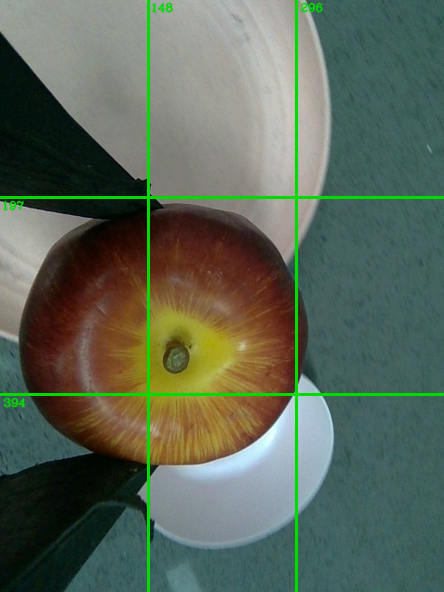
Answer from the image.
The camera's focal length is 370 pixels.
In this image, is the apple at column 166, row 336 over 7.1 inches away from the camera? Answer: No.
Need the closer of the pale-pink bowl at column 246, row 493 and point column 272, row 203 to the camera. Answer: Point column 272, row 203.
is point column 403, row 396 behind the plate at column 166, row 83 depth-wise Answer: Yes.
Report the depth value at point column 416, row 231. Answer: About 10.1 inches.
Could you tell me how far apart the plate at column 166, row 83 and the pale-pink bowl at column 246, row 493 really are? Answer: About 9.8 inches.
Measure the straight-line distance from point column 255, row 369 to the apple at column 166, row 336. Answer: About 0.9 inches.
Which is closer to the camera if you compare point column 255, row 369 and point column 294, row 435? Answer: Point column 255, row 369.
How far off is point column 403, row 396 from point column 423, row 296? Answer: About 3.2 inches.
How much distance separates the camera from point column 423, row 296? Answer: About 10.7 inches.
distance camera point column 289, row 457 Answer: About 9.7 inches.
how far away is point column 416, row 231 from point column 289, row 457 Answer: About 7.0 inches.
